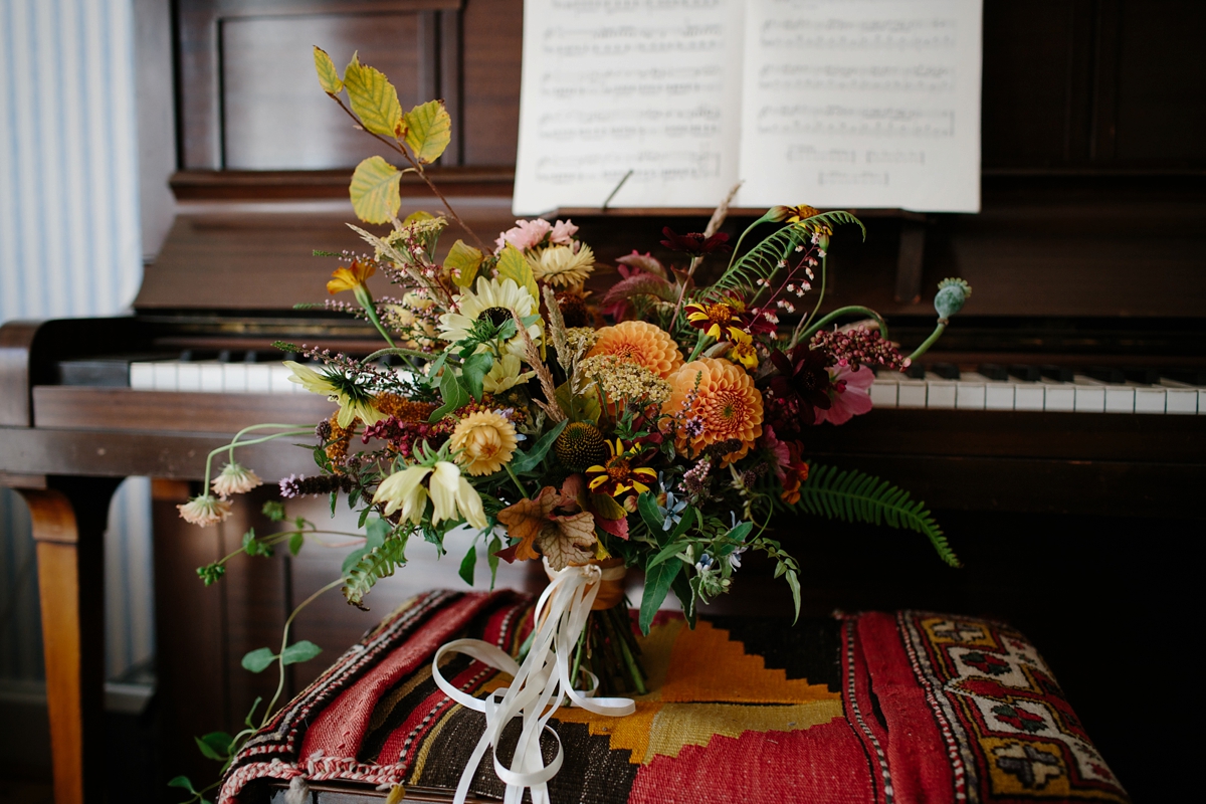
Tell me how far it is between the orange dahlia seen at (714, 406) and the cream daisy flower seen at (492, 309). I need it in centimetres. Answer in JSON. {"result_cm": 15.7}
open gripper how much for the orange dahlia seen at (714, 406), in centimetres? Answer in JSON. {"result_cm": 6.8}
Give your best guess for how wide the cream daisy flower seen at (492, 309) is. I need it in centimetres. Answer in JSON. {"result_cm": 6.3}
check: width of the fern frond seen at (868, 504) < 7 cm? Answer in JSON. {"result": true}
